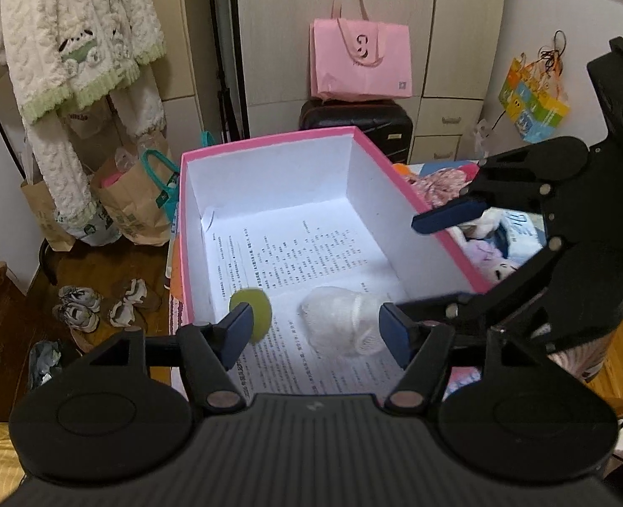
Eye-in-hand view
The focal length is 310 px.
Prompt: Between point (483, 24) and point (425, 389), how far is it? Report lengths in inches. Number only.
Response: 52.4

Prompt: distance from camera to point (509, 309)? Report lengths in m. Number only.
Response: 0.123

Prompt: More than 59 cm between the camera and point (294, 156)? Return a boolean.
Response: False

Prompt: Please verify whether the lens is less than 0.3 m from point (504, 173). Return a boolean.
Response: True

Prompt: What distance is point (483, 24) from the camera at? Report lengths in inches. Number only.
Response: 32.0

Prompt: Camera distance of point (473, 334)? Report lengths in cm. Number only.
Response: 13.0

